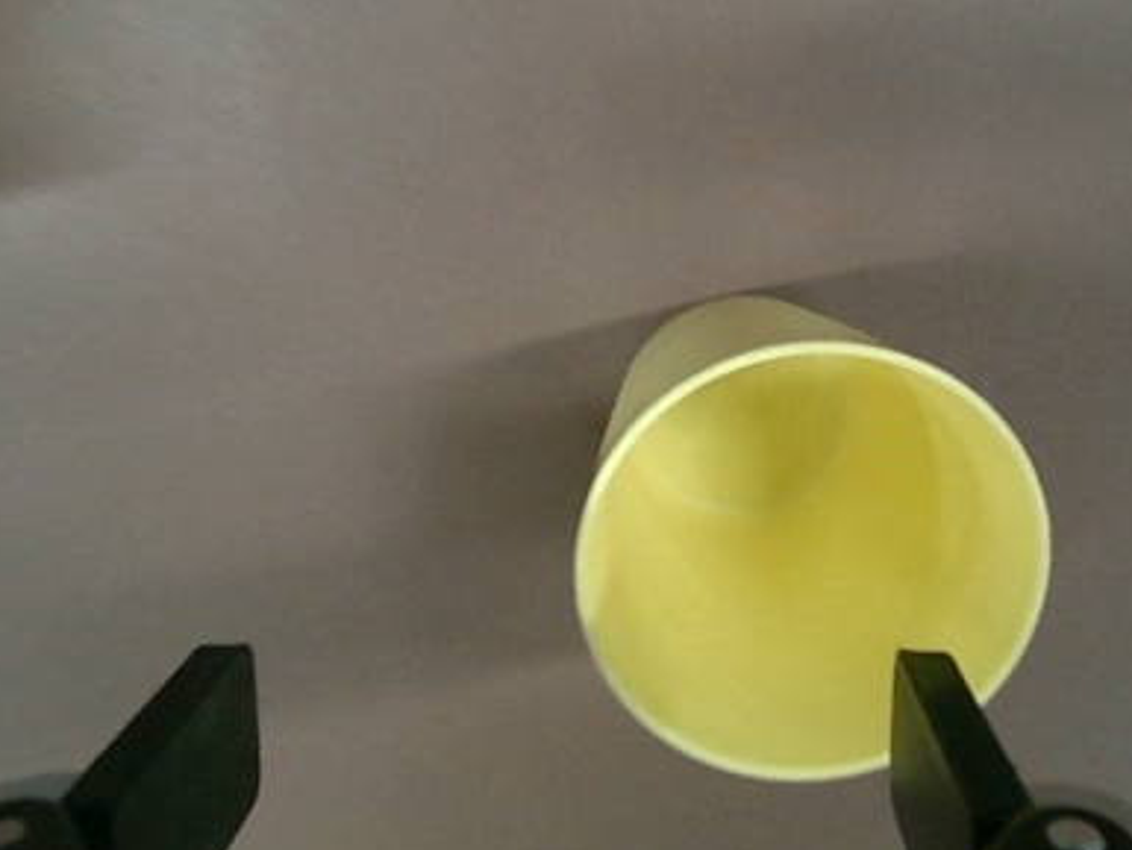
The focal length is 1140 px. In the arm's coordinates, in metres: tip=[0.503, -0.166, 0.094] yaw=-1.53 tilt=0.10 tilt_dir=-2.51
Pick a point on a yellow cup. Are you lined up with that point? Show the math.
Yellow cup: pixel (807, 507)
Spot straight below the gripper: (574, 488)
Gap right in the picture ≈ 0.051 m
Gap up in the picture ≈ -0.002 m
Picture right, in the arm's axes = (cos(yaw), sin(yaw)) = (cos(-1.53), sin(-1.53)) = (0.041, -0.999)
Picture up, in the arm's axes = (-sin(yaw), cos(yaw)) = (0.999, 0.041)
Move = gap right × picture right + gap up × picture up = 0.051 × (0.041, -0.999) + (-0.002) × (0.999, 0.041) = (0.000, -0.051) m
New position = tip + move = (0.503, -0.166) + (0.000, -0.051) = (0.503, -0.217) m
Distance to move = √(0.000² + (-0.051)²) = 0.051 m
Lined up (within 0.02 m)? 0.051 ≥ 0.02, so no
